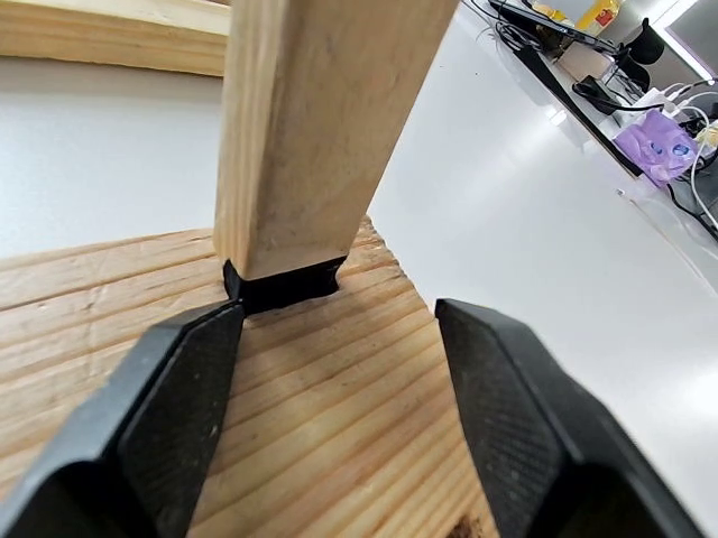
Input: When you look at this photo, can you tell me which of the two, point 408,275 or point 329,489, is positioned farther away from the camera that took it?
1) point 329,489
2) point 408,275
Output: 2)
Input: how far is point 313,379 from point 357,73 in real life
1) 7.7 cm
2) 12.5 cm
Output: 1)
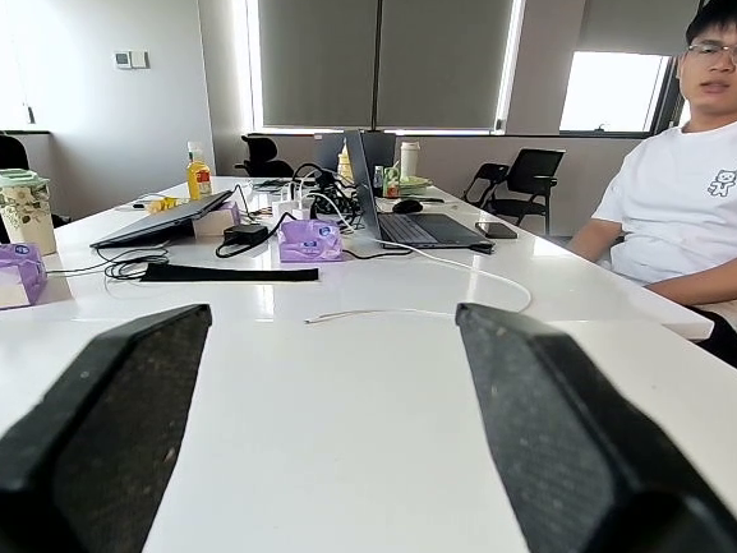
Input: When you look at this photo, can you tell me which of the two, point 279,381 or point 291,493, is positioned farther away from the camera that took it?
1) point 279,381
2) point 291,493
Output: 1)
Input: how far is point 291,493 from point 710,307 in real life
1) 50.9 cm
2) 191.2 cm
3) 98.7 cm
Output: 3)
